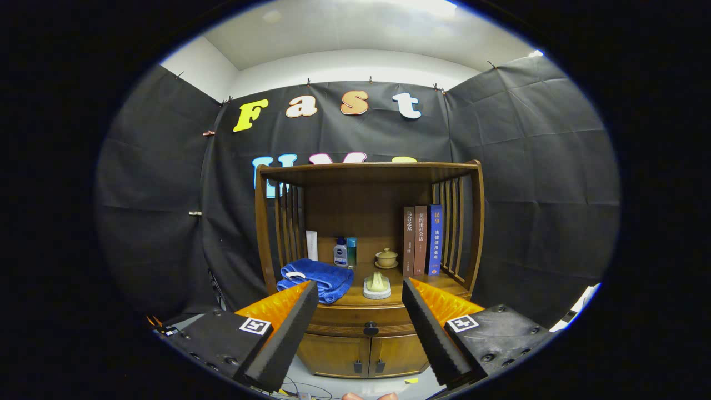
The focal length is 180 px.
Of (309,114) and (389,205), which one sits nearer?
(389,205)

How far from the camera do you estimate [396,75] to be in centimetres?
115.7

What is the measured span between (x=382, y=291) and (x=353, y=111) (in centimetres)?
122.2

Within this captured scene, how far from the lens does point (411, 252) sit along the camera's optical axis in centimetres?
56.0

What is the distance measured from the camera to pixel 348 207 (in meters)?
0.73

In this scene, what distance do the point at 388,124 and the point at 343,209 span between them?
30.49 inches

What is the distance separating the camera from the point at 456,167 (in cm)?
37.8

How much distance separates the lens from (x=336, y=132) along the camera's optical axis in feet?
3.54

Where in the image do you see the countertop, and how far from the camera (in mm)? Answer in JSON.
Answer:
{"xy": [446, 284], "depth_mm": 447}

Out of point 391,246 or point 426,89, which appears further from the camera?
point 426,89

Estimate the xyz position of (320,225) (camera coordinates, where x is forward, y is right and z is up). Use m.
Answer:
(0.740, -0.162, -0.088)

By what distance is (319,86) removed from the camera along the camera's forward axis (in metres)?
1.11

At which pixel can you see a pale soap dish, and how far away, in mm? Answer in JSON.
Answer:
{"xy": [377, 286], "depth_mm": 425}

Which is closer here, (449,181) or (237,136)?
(449,181)

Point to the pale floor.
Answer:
[311, 386]

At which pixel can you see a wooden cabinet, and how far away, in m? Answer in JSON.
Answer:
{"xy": [366, 233], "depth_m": 0.730}

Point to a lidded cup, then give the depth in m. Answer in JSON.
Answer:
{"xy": [386, 258], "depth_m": 0.632}

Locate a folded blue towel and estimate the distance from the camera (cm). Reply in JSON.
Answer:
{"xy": [318, 277], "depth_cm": 44.3}

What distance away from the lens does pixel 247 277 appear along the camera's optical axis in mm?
1033

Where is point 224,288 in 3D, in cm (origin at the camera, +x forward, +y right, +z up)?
(98.2, -104.9, -72.6)

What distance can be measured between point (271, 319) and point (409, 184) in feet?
2.35

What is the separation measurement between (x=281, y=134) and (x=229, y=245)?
0.96m

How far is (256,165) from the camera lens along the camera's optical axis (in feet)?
3.45
